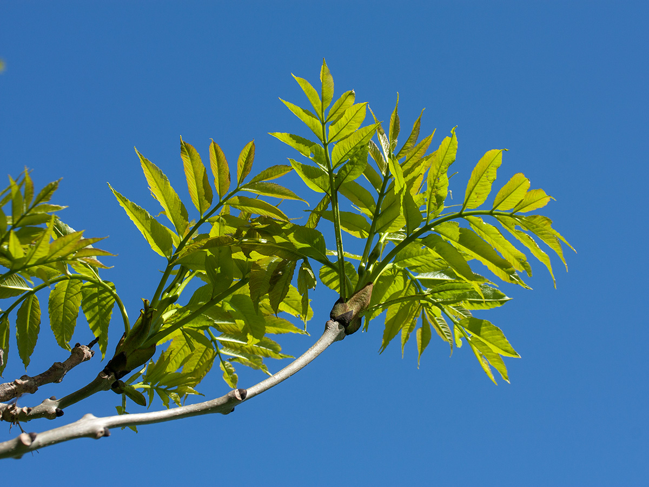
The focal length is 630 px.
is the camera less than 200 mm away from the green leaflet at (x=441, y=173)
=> No
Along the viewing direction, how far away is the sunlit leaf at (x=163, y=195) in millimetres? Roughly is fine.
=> 425 mm
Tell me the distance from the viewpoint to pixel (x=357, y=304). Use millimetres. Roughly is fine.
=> 397 mm
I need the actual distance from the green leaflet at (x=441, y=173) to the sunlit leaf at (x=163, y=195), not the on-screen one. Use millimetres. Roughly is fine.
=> 185 mm
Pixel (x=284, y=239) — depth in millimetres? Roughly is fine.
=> 412 mm
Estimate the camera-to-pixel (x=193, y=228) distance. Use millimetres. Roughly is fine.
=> 432 mm
